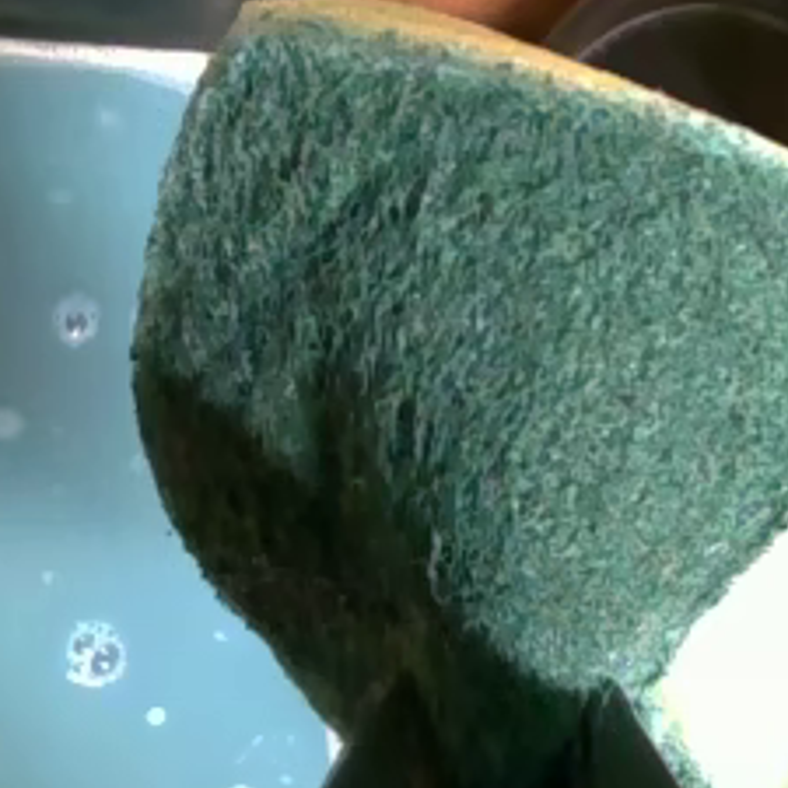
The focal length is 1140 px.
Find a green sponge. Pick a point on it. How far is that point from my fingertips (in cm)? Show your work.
Where the fingertips would meet: pixel (491, 733), depth ~ 9.5 cm
Green sponge: pixel (537, 327), depth ~ 8.5 cm
Forward = object depth - fingertip depth = 8.5 - 9.5 = -1.0 cm
Right of the fingertips ~ 0.4 cm
Down from the fingertips ~ -3.4 cm
Total distance = sqrt(forward**2 + right**2 + down**2) = sqrt((-1.0)**2 + 0.4**2 + (-3.4)**2) = 3.6 cm
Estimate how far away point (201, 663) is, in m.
0.24
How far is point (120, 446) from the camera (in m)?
0.24
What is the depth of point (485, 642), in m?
0.09
